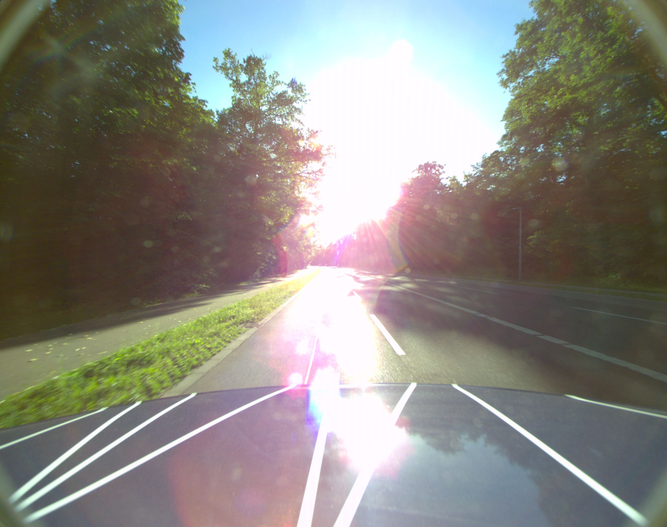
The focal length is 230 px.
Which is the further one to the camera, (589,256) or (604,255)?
(589,256)

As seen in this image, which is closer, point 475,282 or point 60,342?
point 60,342

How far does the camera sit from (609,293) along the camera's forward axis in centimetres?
986

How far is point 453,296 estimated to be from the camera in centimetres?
1061

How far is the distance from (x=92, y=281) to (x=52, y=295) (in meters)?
1.19

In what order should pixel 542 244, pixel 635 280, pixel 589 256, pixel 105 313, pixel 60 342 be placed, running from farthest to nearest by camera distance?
pixel 542 244 > pixel 589 256 > pixel 635 280 > pixel 105 313 > pixel 60 342

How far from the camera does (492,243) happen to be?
28.6m

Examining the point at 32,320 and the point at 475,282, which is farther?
the point at 475,282

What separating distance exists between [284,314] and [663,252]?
17.6 m

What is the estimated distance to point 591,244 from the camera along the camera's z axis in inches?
570

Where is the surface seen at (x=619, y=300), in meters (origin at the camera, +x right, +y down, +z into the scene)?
(10.06, 1.23, 8.29)

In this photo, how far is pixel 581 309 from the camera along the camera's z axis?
281 inches

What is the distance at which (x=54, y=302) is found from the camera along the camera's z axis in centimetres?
766

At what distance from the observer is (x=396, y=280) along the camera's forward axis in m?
20.2

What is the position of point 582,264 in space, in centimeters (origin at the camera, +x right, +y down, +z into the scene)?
(1652, -9, 1560)

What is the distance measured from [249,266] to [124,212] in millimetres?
10385

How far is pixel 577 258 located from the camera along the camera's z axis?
16545 millimetres

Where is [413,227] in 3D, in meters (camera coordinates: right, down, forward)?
(13.18, -6.56, 39.32)

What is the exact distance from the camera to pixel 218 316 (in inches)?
297

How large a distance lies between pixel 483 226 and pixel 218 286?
33567mm

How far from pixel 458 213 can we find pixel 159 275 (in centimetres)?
4181

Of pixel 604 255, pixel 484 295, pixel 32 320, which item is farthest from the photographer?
pixel 604 255

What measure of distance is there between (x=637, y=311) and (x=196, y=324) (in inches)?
492
